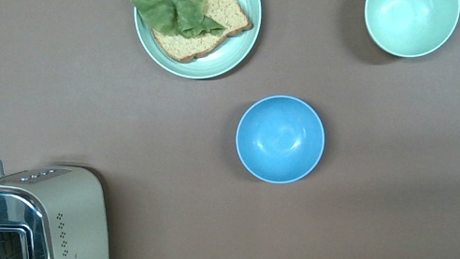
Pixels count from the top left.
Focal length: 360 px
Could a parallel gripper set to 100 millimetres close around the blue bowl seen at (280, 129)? No.
